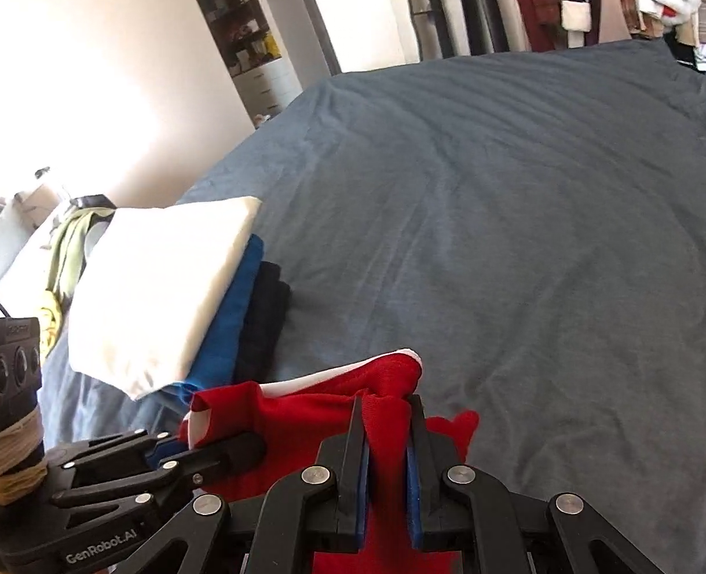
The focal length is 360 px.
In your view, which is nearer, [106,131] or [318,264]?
[318,264]

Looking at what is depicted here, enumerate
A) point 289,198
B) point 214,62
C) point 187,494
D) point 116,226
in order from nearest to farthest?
1. point 187,494
2. point 116,226
3. point 289,198
4. point 214,62

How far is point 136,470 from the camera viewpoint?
0.464ft

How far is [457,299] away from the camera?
0.364 meters

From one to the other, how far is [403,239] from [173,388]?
1.062 ft

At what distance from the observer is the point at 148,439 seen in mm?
153

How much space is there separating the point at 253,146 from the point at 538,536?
1.164 meters

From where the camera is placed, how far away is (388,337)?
0.360 m

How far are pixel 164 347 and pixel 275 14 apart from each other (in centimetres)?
347.2

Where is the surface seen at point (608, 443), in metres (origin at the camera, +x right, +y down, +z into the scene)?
(0.199, 0.122, 0.209)

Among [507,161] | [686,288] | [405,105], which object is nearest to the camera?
[686,288]

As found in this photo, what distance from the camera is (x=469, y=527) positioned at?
0.060 meters

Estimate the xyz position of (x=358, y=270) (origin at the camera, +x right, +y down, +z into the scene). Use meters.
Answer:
(0.006, -0.021, 0.445)

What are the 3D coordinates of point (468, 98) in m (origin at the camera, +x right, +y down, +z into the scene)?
(0.275, -0.474, 0.768)

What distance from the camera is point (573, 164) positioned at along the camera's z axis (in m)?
0.463

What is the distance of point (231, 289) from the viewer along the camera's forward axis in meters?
0.359

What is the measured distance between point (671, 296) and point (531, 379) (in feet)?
0.635

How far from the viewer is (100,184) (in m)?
1.606

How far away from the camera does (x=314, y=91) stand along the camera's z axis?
4.316ft

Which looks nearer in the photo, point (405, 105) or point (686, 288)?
point (686, 288)

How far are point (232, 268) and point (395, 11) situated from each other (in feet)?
5.680

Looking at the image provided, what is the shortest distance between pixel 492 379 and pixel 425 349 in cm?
7.3

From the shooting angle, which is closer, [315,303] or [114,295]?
[114,295]
